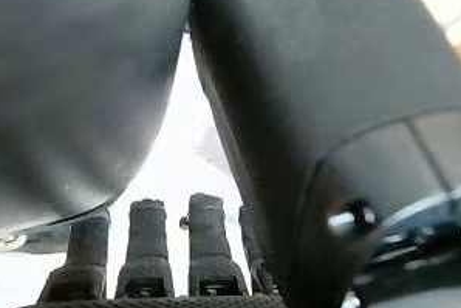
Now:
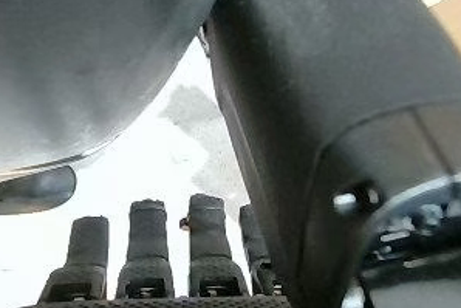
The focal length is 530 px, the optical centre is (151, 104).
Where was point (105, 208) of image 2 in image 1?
hidden
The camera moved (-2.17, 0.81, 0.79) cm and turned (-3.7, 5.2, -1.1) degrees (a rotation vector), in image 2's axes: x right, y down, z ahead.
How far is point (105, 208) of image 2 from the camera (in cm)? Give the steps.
Same point in image 1: hidden, so can't triangulate
Estimated depth ~ 77.5 cm
